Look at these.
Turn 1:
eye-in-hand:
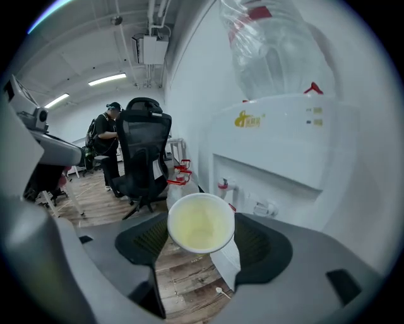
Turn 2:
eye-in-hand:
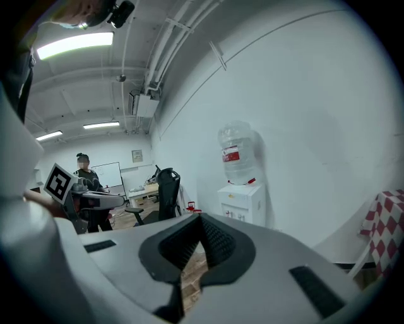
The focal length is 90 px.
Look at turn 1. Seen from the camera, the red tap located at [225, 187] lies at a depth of twenty-two centimetres.
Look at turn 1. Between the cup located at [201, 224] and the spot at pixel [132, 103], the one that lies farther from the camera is the spot at pixel [132, 103].
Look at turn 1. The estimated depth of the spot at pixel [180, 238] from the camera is eight centimetres.
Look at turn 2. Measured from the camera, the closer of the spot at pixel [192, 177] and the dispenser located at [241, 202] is the dispenser located at [241, 202].
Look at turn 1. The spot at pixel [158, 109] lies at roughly fifty-seven centimetres from the camera.
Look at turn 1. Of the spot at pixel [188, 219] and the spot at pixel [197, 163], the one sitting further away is the spot at pixel [197, 163].
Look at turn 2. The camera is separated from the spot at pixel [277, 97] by forty-six centimetres.
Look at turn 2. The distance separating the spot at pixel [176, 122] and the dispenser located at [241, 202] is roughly one hundred fifty-eight centimetres.
